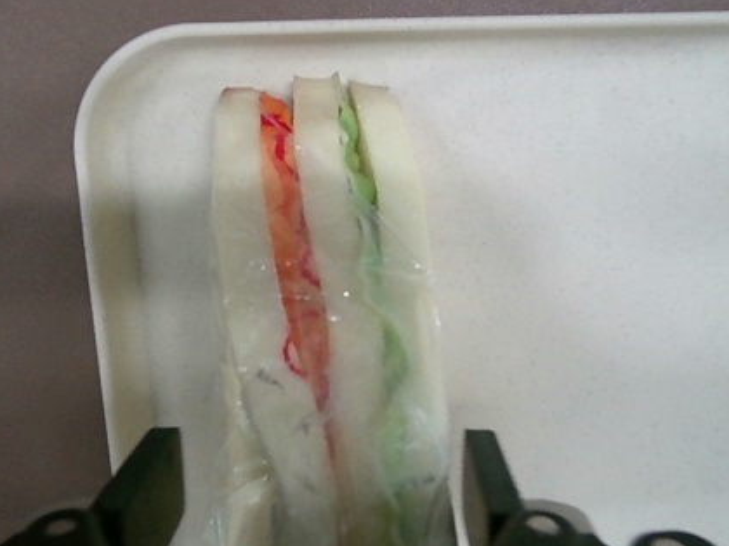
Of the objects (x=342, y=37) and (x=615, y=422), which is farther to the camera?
(x=615, y=422)

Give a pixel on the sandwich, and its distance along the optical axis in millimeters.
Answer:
(320, 335), 143 millimeters

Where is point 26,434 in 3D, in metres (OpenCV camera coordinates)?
(-0.106, 0.051, 0.216)

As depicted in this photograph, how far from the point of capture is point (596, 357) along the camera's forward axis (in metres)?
0.20

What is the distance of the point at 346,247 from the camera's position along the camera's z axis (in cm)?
15.4

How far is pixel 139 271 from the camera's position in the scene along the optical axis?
0.651 ft

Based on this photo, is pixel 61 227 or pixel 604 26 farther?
pixel 61 227

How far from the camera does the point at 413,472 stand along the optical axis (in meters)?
0.13

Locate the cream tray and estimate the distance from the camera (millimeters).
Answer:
[683,250], 194 millimeters

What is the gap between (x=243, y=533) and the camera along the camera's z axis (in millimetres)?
132

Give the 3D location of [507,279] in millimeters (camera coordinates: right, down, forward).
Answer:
(42, 2, 197)

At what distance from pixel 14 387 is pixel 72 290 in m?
0.04

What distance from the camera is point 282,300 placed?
14.6 cm

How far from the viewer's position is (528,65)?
0.597 ft

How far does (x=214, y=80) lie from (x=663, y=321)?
0.485 feet

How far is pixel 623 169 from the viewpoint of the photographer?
188 millimetres

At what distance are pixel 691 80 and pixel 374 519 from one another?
14.4 centimetres
